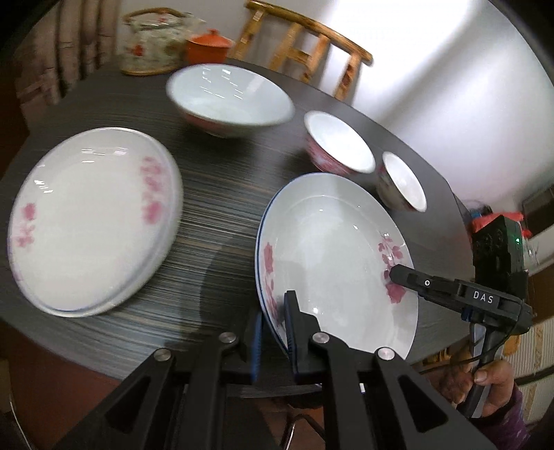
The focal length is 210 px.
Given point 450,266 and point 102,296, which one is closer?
point 102,296

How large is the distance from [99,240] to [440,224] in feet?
2.154

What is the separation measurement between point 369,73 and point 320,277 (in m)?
0.726

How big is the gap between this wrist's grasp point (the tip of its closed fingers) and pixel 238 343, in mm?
56

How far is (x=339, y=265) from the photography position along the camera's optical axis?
0.189 metres

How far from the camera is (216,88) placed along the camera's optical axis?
0.236 meters

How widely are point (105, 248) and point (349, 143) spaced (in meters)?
0.342

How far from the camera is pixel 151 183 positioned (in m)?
0.158

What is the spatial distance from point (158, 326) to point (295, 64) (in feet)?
2.339

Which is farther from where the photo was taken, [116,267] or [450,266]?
[450,266]

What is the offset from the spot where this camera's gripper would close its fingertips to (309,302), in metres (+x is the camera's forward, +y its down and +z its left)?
(0.030, 0.016, -0.029)

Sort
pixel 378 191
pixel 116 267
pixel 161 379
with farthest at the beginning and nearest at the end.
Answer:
pixel 378 191 > pixel 116 267 > pixel 161 379

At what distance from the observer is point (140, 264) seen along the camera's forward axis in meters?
0.147

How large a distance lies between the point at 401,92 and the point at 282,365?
0.855 metres

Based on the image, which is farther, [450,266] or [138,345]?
[450,266]

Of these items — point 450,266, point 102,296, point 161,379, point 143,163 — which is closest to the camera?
point 161,379

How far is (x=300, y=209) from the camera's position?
17.3 centimetres

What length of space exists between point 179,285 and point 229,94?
26.0cm

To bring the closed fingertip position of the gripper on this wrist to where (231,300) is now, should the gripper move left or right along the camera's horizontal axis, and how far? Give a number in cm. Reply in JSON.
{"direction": "left", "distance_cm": 3.6}

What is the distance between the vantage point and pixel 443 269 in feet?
1.151

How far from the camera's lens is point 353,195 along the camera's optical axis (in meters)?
0.197

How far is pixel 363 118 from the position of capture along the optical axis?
46.7 cm

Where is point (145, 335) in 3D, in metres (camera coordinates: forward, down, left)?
(0.135, 0.077, 0.101)

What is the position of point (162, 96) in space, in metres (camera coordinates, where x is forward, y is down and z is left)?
(0.236, -0.216, 0.168)

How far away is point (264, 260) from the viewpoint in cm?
12.9

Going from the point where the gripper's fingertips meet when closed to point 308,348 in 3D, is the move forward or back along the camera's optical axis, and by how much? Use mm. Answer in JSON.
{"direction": "back", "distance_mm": 56}

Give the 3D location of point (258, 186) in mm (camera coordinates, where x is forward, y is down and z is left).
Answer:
(235, -60, 17)
